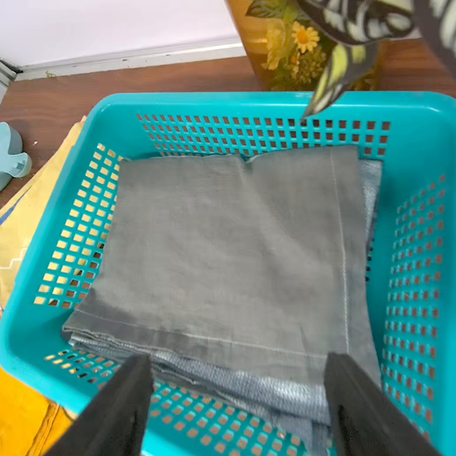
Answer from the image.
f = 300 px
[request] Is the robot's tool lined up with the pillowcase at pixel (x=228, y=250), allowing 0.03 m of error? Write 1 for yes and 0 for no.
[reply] 0
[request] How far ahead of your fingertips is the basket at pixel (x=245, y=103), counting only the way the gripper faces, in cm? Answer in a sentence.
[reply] Moving straight along its axis, the tool tip reaches the level of the basket at pixel (x=245, y=103) after 19.6 cm.
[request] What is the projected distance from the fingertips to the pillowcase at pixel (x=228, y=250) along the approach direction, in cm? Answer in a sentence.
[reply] The forward offset of the pillowcase at pixel (x=228, y=250) from the gripper's fingertips along the gripper's axis is 16.0 cm.
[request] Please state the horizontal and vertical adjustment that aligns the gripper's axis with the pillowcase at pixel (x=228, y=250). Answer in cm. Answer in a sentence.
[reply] To line the gripper up with the pillowcase at pixel (x=228, y=250) in its own frame, it should move 0.8 cm right and 6.8 cm down.
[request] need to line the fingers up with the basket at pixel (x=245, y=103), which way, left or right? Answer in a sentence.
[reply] To bring the tool in line with the basket at pixel (x=245, y=103), nudge it right.
